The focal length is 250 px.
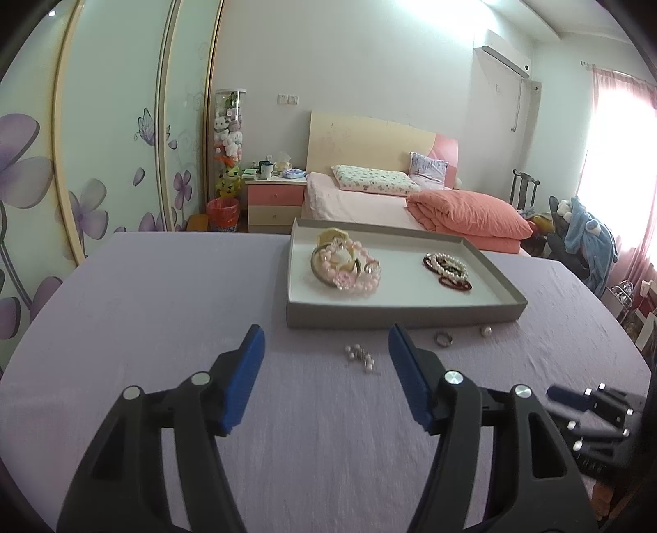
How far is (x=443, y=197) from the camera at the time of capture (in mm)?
1270

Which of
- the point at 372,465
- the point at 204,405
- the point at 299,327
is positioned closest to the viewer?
the point at 204,405

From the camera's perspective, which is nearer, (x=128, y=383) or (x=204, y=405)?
(x=204, y=405)

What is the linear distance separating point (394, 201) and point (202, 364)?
68.43 inches

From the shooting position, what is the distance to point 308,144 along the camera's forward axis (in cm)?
194.2

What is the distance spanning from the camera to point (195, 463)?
4.0cm

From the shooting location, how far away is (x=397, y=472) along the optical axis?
0.132m

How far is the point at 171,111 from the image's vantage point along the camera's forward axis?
106.3cm

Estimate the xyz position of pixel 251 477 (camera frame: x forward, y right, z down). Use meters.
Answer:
(0.121, -0.051, 0.143)

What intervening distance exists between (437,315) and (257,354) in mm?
215

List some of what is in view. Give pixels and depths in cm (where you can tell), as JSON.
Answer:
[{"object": "bead", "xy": [485, 330], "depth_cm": 26.0}, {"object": "ring", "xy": [444, 339]}, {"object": "lilac-covered table", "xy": [164, 295], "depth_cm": 25.9}, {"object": "grey tray", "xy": [403, 318]}]

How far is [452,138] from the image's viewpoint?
6.953 feet

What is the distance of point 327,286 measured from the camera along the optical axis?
31.4 centimetres

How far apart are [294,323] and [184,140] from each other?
68.34 inches

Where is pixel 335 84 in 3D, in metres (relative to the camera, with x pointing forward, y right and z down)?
(1.743, 0.067, -1.561)

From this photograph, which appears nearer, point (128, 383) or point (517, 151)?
point (128, 383)

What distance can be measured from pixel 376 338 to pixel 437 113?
2557 mm

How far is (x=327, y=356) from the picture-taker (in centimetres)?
22.5
